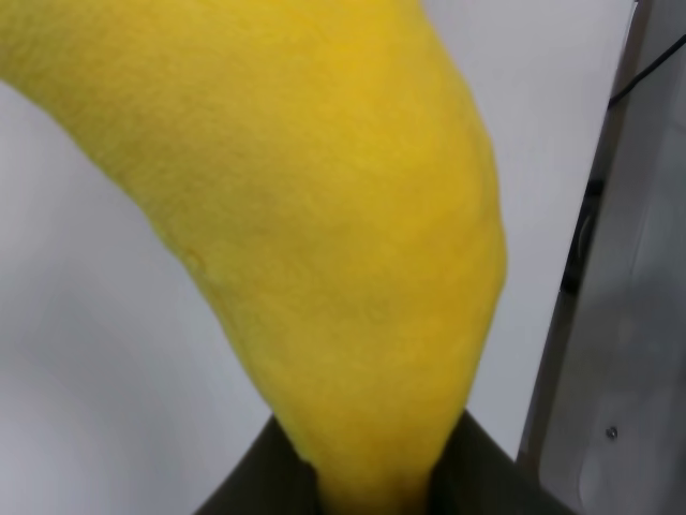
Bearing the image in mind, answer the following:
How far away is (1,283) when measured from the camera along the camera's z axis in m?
0.329

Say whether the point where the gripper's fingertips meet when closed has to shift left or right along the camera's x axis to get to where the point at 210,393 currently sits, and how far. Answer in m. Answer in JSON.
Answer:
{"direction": "left", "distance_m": 0.072}

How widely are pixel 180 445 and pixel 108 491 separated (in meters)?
0.043

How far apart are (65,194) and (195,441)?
139 mm

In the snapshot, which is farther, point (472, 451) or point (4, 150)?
point (4, 150)

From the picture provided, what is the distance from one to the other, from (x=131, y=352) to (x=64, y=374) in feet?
0.114

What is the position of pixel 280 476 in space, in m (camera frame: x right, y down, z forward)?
(-0.009, 0.028, 0.086)

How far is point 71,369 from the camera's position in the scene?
0.331m

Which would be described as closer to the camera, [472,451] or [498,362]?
[472,451]

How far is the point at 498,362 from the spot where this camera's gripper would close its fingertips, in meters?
0.225

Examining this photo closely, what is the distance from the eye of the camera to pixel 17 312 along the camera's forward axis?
1.080 feet

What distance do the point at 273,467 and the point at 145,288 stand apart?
259 millimetres

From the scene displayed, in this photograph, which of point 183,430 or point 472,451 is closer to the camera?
point 472,451

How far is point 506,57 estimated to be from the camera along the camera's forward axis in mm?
322

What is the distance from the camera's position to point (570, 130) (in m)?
0.325

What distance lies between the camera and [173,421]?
0.333m

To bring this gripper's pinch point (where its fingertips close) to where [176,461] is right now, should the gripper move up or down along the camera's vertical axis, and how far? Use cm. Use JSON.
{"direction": "down", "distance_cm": 7.5}

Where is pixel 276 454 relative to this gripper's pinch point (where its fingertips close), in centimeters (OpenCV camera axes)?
(-1.3, -0.2, -3.1)

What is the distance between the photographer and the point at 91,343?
0.330 meters

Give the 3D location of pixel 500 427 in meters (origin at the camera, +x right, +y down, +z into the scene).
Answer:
(0.021, 0.023, 0.091)

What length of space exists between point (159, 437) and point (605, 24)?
0.988 ft

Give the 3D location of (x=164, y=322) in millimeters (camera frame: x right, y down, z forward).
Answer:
(-91, 32, 330)

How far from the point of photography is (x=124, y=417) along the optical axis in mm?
332

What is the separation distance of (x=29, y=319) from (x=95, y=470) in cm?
8.3

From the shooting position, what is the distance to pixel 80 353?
0.330m
